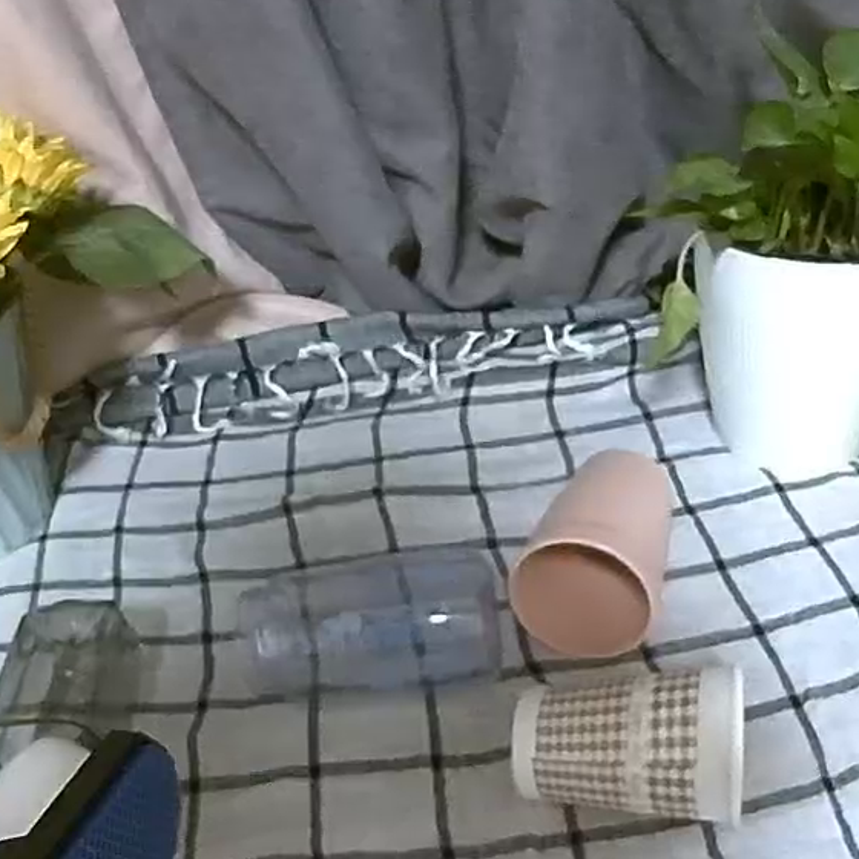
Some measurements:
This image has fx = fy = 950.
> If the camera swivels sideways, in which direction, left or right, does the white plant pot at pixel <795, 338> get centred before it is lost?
right
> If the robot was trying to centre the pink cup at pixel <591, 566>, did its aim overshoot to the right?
no
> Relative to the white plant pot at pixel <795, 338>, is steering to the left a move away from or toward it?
away from
